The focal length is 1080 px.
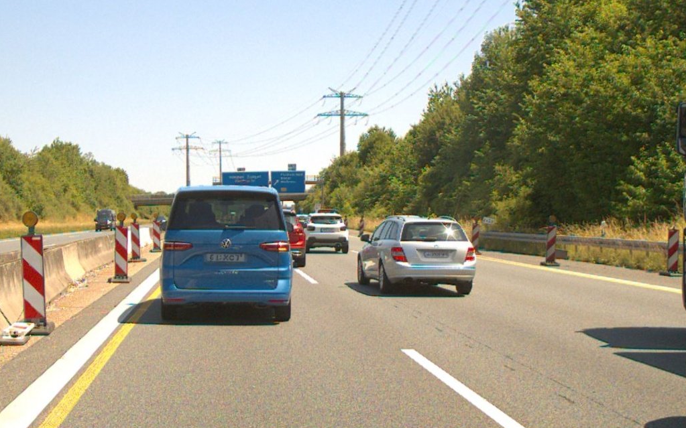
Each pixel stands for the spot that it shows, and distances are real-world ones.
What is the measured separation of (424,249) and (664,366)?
9.12m

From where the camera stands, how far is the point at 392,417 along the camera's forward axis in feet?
27.1

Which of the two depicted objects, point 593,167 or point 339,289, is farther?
point 593,167

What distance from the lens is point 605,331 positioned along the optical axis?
14488 mm

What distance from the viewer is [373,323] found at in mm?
15267

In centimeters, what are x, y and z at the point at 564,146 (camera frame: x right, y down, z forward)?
(948, -279, 4774)

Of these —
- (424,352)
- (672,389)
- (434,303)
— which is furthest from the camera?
(434,303)

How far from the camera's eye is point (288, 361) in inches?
443

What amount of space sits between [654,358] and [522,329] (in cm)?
304

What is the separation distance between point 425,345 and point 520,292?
933 centimetres

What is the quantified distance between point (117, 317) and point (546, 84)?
40.5 metres

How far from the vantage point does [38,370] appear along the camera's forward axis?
10283 millimetres

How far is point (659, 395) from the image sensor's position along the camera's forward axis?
9.44m

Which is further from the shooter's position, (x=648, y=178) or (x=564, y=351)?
(x=648, y=178)

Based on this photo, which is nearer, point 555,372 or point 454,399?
point 454,399

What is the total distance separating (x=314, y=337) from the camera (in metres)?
13.5

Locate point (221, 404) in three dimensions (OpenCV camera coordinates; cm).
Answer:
(-98, 147, 870)

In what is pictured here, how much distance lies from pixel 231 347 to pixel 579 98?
122 ft

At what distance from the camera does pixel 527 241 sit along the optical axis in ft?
155

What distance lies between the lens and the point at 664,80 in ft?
142

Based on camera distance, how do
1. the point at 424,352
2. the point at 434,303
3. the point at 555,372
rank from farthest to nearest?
the point at 434,303
the point at 424,352
the point at 555,372

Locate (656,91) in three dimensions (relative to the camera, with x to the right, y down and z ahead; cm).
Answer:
(1202, -450, 4301)

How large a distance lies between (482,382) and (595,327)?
213 inches
